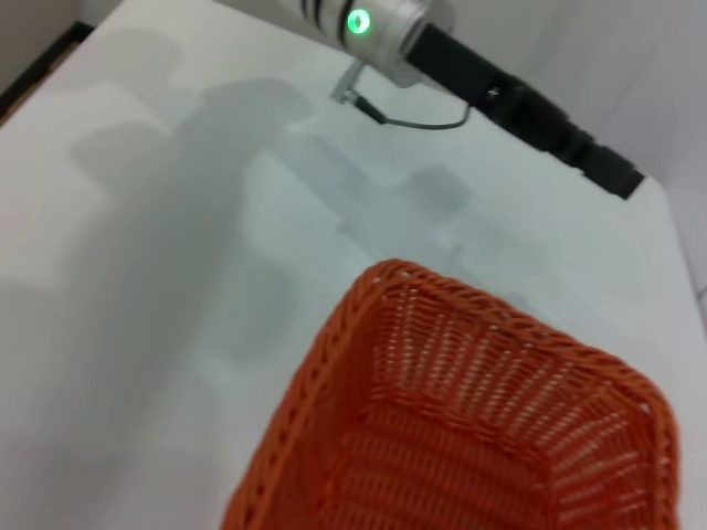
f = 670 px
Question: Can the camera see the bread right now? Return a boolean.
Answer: false

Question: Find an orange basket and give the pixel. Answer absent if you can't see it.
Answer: (x=464, y=432)

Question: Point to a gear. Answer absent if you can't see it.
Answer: absent

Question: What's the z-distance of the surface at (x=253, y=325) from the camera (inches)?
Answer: 17.1

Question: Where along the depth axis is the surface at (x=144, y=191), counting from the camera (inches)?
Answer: 18.8

